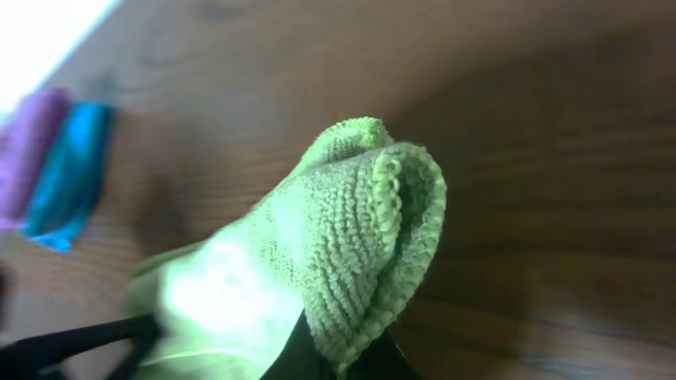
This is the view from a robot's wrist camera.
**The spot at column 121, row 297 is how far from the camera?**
around 31.1cm

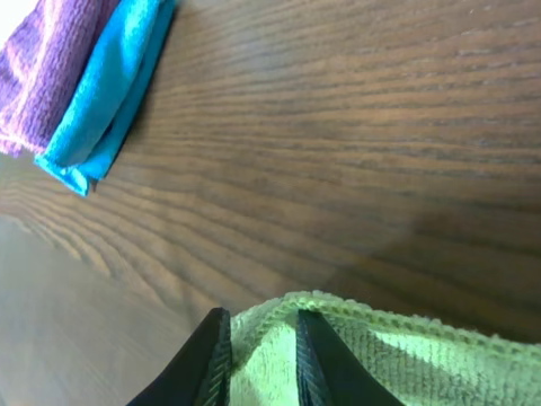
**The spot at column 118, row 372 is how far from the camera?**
around 24.5cm

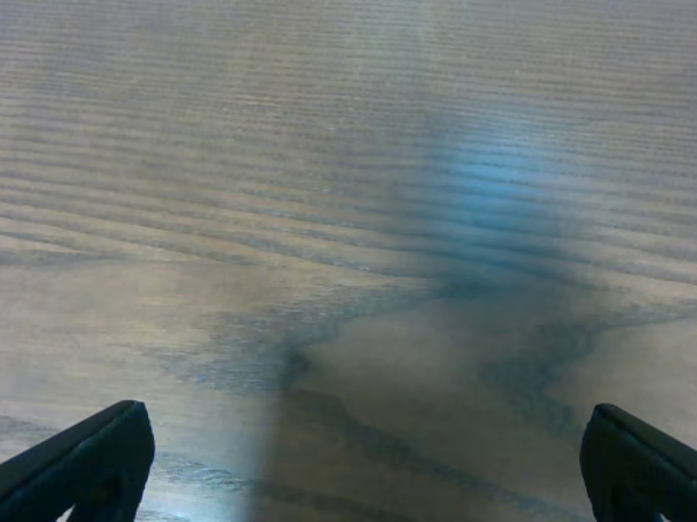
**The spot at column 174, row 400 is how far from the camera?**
around 16.7cm

